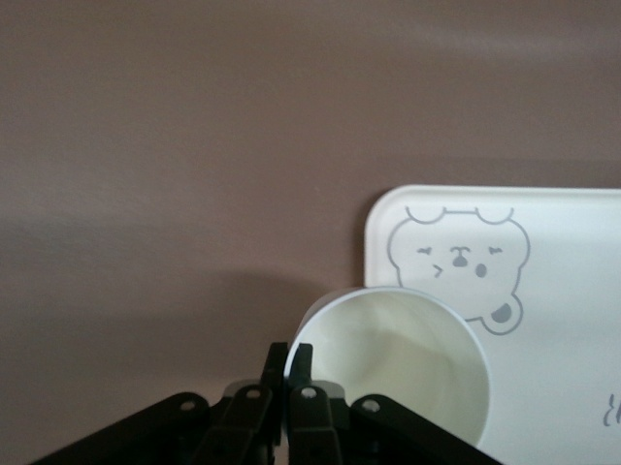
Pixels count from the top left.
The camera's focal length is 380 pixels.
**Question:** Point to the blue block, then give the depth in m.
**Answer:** I can't answer that: there isn't a blue block in the photo.

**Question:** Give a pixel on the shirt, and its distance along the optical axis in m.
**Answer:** No shirt in view, so I can't say.

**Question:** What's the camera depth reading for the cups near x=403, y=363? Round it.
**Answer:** 0.20 metres

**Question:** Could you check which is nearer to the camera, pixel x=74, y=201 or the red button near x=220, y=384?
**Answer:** I can't see the red button here.

